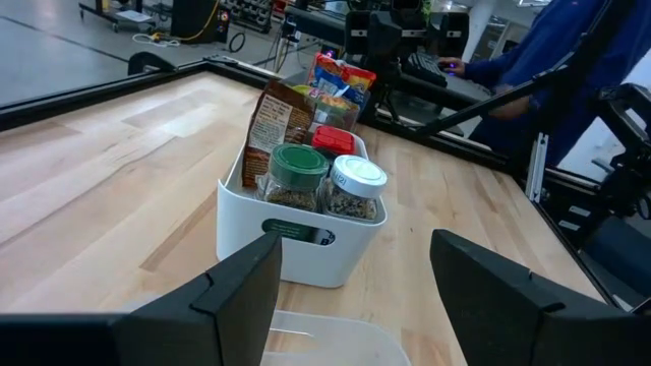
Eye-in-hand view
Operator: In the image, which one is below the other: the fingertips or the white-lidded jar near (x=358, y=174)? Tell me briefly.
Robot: In the image, the fingertips are below the white-lidded jar near (x=358, y=174).
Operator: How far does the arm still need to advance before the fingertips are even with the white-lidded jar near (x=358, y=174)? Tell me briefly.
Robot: I'd say 14.3 centimeters.
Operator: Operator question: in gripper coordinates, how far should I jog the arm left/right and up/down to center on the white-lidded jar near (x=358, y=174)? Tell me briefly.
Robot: Shift 1.2 centimeters to the right and 2.2 centimeters down.
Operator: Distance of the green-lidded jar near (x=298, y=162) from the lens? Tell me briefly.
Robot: Maybe 23.9 centimeters.
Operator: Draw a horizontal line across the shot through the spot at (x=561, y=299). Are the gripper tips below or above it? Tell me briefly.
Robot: In the shot, the gripper tips are above the spot at (x=561, y=299).
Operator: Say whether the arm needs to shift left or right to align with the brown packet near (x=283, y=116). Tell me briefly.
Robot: left
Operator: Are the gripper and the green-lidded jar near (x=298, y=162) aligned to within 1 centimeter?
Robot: No.
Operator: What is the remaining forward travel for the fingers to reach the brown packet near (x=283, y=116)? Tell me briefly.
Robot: The brown packet near (x=283, y=116): 28.4 centimeters.
